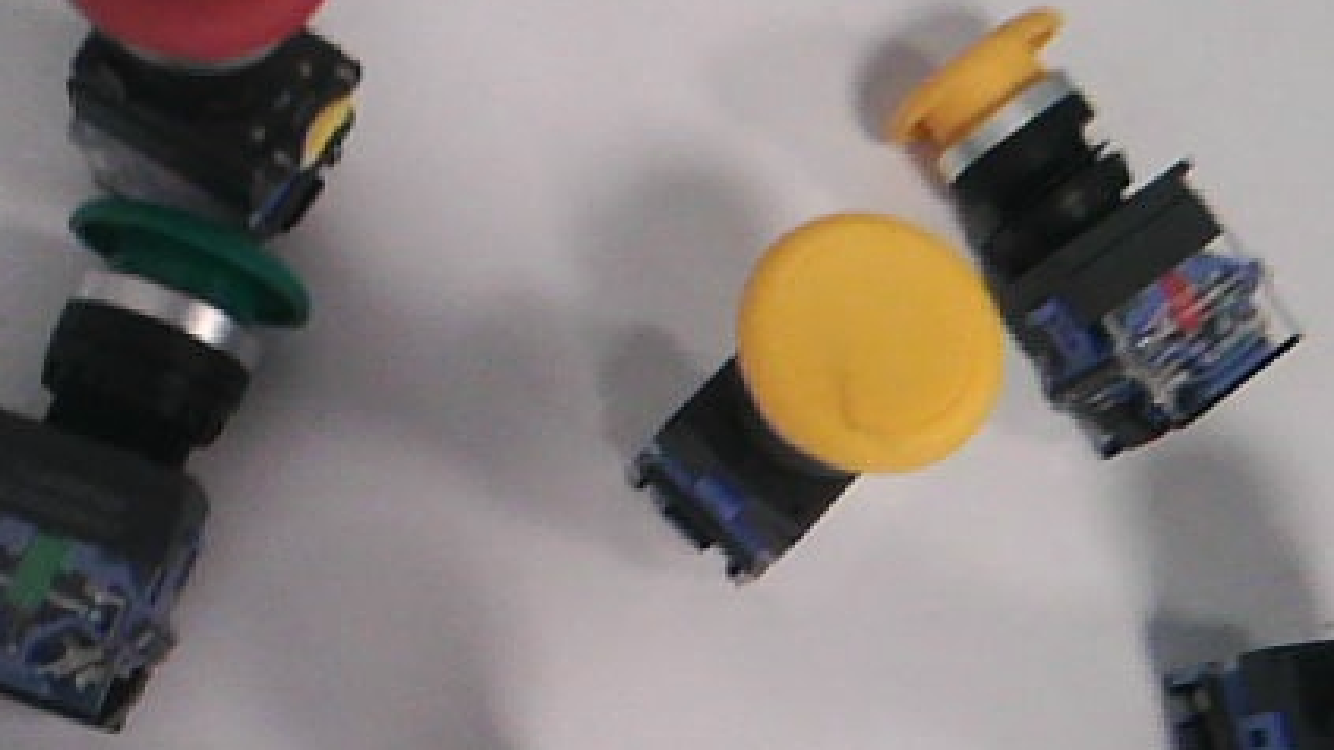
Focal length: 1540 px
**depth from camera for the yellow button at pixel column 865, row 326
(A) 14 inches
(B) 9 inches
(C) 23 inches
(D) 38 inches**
(B)

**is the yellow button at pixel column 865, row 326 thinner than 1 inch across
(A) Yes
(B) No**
(B)

